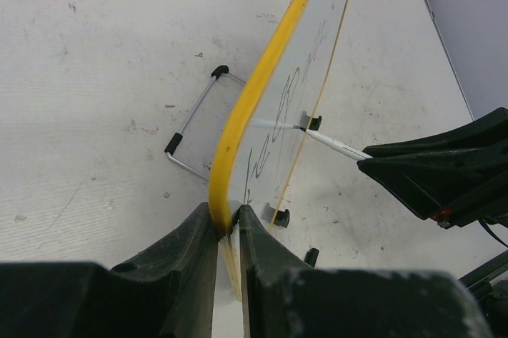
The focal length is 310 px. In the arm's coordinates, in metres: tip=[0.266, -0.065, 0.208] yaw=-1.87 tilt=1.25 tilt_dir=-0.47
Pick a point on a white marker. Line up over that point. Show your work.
White marker: at (349, 151)
Where the gripper would land: (226, 210)
Offset right in the picture ≈ 0.166 m
Offset up in the picture ≈ 0.091 m
Picture right, in the arm's axes = (cos(yaw), sin(yaw)) = (cos(-1.87), sin(-1.87)) = (-0.295, -0.956)
Picture up, in the arm's axes = (-sin(yaw), cos(yaw)) = (0.956, -0.295)
Move = offset right · picture right + offset up · picture up = 0.166 · (-0.295, -0.956) + 0.091 · (0.956, -0.295) = (0.038, -0.186) m
Target = tip + move = (0.266, -0.065) + (0.038, -0.186) = (0.304, -0.251) m
Length of the move = √(0.038² + (-0.186)²) = 0.190 m
Already lined up (within 0.02 m)? 0.190 ≥ 0.02, so no
